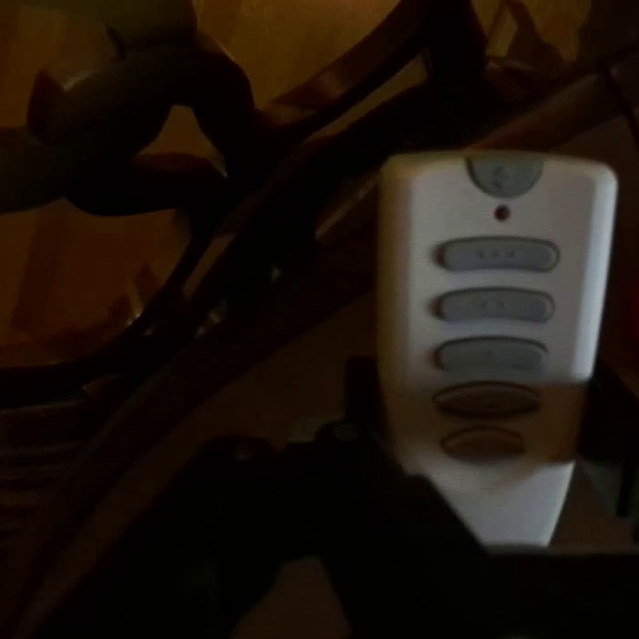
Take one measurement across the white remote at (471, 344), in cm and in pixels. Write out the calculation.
Physical size ≈ 4.9 cm
Edge pixels: (379, 334), (594, 359)
Size in pixels = √((594 - 379)² + (359 - 334)²) = 216 px
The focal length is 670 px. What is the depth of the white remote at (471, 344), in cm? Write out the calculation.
Distance from the camera = focal length × physical size / size in pixels = 670 × 4.9 / 216 = 15.2 cm
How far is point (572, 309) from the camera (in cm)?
14.8
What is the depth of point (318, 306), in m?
0.244
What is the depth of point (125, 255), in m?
1.071
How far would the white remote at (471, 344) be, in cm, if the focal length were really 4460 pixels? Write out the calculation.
Distance from the camera = focal length × physical size / size in pixels = 4460 × 4.9 / 216 = 101.2 cm
